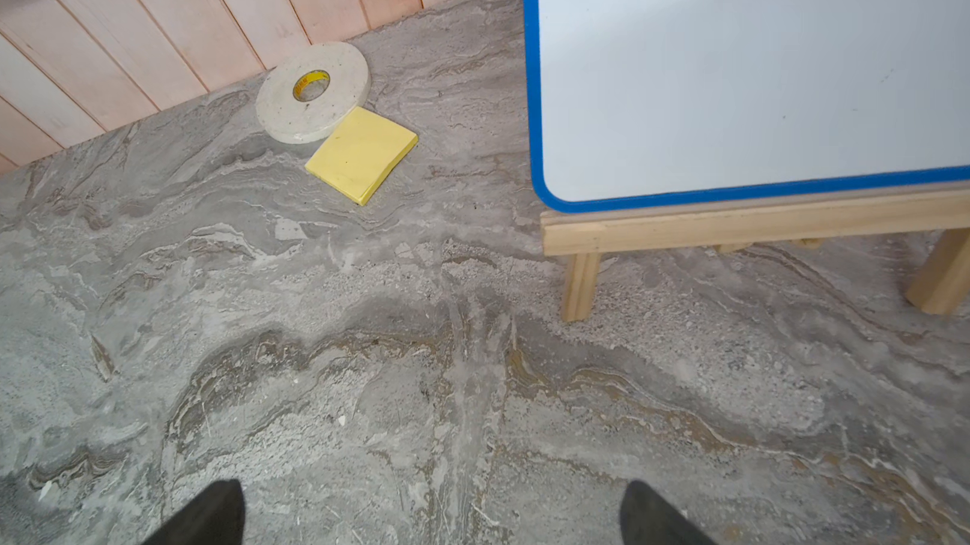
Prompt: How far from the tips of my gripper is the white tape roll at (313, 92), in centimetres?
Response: 42.8

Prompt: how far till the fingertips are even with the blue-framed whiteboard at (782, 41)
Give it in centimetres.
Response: 10.5

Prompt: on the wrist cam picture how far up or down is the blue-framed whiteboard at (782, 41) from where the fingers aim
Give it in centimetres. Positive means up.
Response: +9.2

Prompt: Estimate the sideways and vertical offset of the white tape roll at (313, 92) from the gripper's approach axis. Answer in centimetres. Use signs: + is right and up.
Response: [-13.0, +5.5]

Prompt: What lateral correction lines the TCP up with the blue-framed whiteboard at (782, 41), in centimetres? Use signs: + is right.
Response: +12.7

